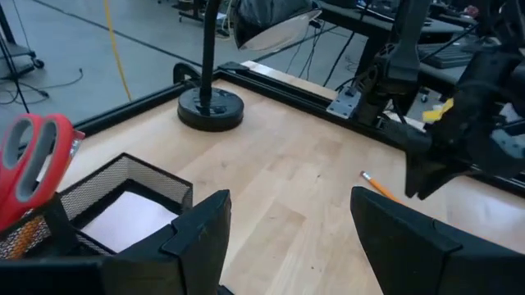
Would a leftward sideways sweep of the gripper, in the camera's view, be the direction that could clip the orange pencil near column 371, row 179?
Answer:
no
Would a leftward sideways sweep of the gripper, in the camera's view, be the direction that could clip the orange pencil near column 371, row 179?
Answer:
no
